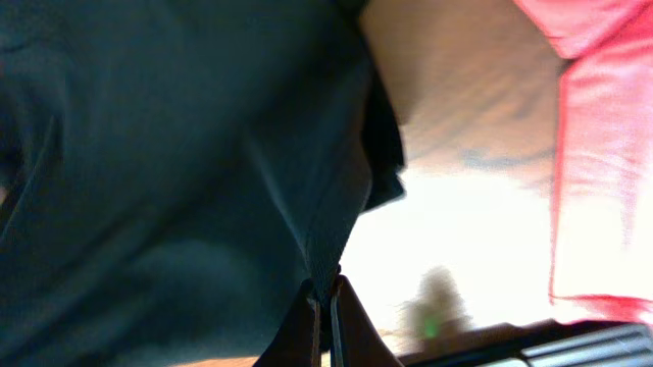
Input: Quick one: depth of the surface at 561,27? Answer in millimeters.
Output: Close to 223 millimeters.
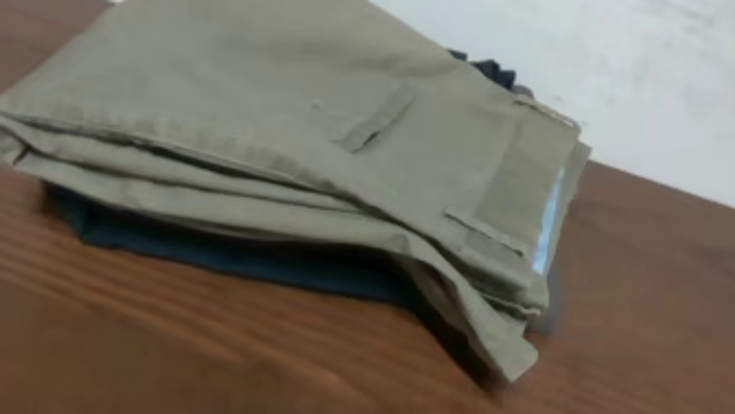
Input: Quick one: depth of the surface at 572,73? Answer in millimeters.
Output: Close to 563 millimeters.
